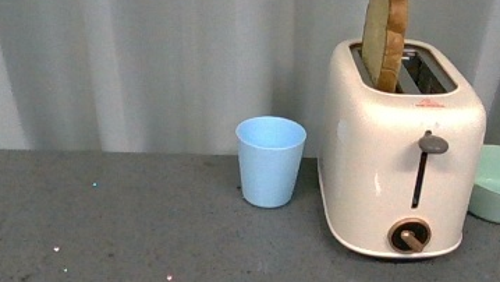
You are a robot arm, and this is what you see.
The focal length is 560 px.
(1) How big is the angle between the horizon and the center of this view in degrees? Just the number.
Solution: 26
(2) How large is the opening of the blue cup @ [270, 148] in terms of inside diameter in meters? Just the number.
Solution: 0.069
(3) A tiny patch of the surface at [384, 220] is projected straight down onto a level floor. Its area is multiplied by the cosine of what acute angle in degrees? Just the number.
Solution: 90
